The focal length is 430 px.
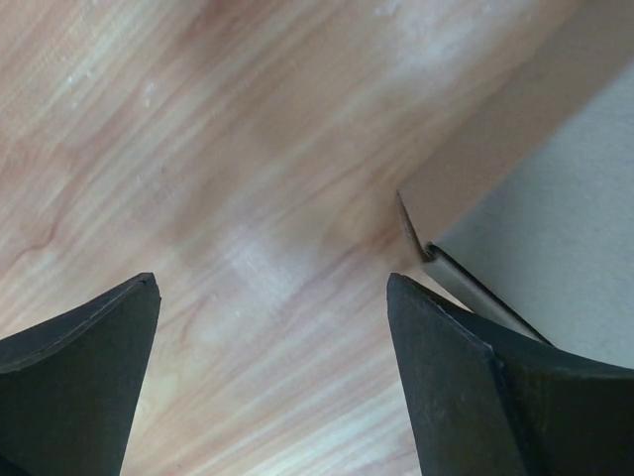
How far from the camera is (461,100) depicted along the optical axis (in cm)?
13.7

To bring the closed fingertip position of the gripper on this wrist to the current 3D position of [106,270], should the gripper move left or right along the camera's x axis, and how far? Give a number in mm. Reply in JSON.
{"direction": "left", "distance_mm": 65}

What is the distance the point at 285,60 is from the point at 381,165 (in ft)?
0.151

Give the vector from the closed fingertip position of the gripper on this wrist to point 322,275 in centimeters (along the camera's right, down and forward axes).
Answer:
(2.3, -0.3, 1.6)

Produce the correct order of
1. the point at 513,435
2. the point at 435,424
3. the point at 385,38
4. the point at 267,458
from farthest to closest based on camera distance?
the point at 267,458, the point at 385,38, the point at 435,424, the point at 513,435

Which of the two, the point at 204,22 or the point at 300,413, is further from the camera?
the point at 300,413

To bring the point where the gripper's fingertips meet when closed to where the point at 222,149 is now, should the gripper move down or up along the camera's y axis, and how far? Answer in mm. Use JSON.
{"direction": "up", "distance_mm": 48}

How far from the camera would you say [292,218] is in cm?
15.5

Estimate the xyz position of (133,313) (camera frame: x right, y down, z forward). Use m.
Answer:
(-0.054, 0.022, 0.119)

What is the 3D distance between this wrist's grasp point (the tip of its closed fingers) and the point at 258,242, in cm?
1.9

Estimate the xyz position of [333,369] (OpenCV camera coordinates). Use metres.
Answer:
(0.006, 0.056, 0.182)

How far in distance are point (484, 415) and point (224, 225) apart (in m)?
0.105

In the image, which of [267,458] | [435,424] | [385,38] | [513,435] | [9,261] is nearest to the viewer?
[513,435]

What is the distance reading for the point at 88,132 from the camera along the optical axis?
0.143 meters

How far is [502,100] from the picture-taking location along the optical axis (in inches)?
5.22

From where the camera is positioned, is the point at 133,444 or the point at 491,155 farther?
the point at 133,444

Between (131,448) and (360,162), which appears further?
(131,448)

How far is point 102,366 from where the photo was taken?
0.097 meters

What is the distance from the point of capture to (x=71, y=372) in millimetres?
82

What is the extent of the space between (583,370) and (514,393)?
0.037 ft

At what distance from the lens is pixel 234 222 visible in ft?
0.511

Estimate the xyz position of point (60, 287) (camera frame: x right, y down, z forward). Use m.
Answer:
(-0.109, 0.021, 0.170)

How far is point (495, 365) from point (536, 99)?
79 mm

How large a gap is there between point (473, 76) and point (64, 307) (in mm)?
180

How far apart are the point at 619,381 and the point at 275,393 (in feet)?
0.509

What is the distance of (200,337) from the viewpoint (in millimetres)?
178

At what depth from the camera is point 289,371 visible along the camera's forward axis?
0.601 ft
